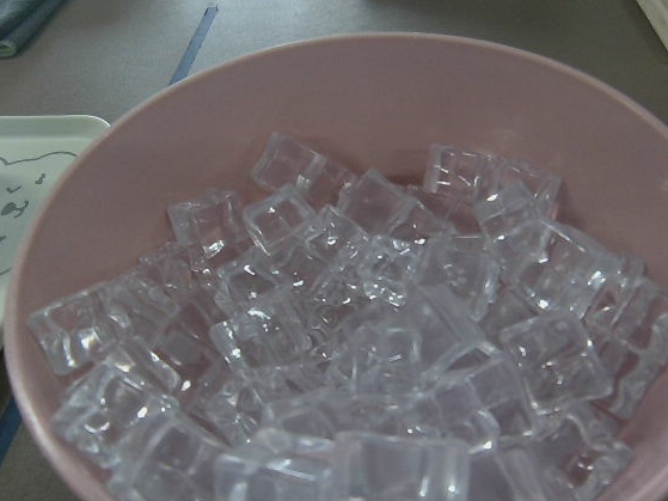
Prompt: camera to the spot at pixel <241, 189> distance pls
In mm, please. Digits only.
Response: 242

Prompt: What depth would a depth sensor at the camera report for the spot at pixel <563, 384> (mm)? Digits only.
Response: 155

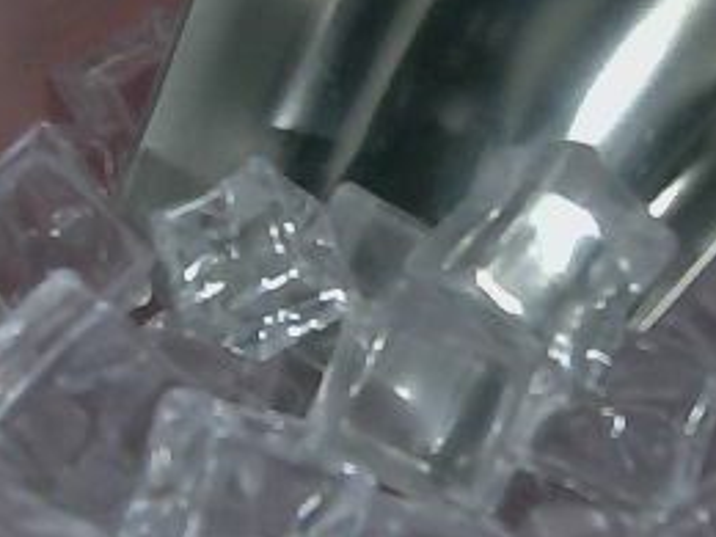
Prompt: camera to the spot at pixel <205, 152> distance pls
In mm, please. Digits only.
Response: 187

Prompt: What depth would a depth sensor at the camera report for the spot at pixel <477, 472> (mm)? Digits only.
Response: 115

